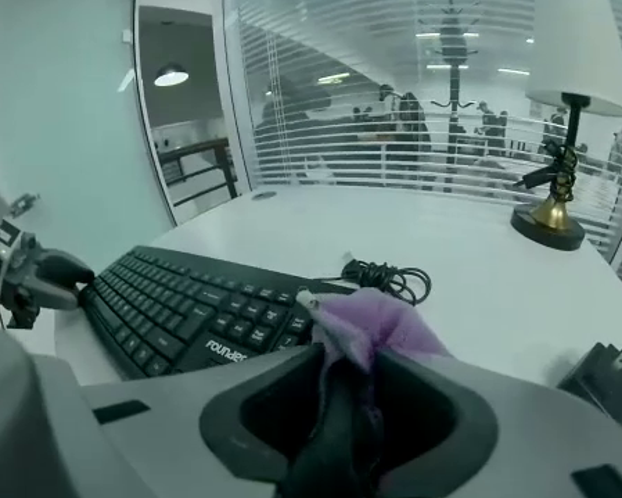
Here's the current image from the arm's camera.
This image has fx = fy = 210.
Estimate the distance from the camera to pixel (184, 258).
Approx. 267 millimeters.
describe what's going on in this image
A gripper holds a purple cloth by a black keyboard on a white desk, with another gripper at the keyboard's left end and an office visible through the blinds.
Quick one: depth of the purple cloth seen at (374, 323)?
Approx. 101 millimeters.
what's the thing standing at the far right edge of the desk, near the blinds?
a table lamp
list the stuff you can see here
A black keyboard, a coiled black cable, a purple cloth, a lamp with a white shade, window blinds, a coat rack, a white desk and robot grippers.
Along the viewing direction, how far away is pixel (377, 100)?
Approx. 386 millimeters.
what is distance of pixel (434, 268) to the camera
Approx. 208 millimeters.
